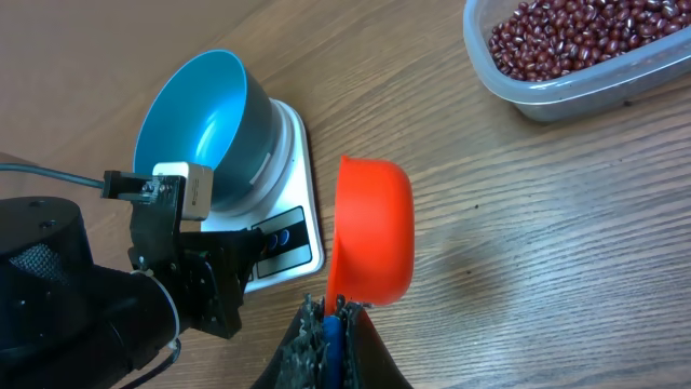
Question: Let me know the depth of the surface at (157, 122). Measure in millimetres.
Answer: 392

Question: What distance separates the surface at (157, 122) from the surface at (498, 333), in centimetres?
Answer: 39

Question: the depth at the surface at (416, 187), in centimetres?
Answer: 31

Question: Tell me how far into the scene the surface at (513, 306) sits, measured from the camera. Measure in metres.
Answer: 0.24

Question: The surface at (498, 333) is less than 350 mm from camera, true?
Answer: Yes

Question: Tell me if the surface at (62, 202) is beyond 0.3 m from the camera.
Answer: No

